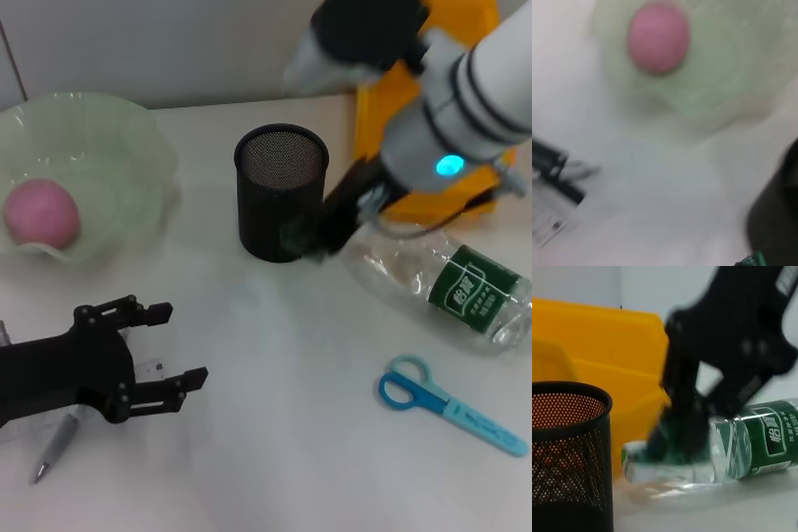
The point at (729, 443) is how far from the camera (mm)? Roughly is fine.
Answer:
396 mm
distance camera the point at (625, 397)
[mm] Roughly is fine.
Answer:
514 mm
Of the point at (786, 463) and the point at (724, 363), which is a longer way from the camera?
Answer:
The point at (786, 463)
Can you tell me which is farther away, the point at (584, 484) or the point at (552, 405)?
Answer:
The point at (552, 405)
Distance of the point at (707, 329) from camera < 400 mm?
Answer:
Yes
